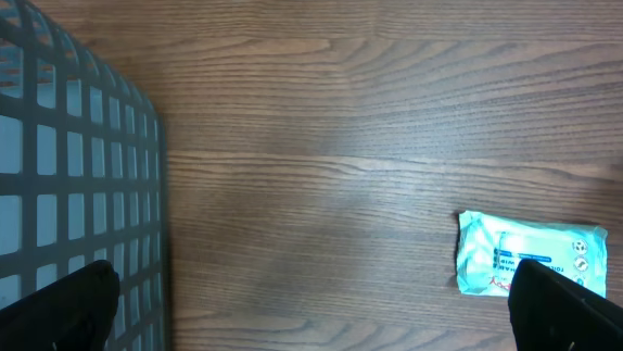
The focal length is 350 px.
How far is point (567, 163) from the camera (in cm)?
33.6
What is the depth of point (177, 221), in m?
0.37
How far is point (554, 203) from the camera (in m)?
0.33
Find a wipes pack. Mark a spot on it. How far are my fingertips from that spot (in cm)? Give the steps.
Where the fingertips would meet: at (299, 281), depth ≈ 9.5 cm
Wipes pack: at (500, 240), depth ≈ 31.4 cm
Forward = object depth − fingertip depth = 31.4 − 9.5 = 21.9 cm
Right of the fingertips ≈ 17.8 cm
Down from the fingertips ≈ 4.2 cm
Total distance = √(forward² + right² + down²) = √(21.9² + 17.8² + 4.2²) = 28.5 cm
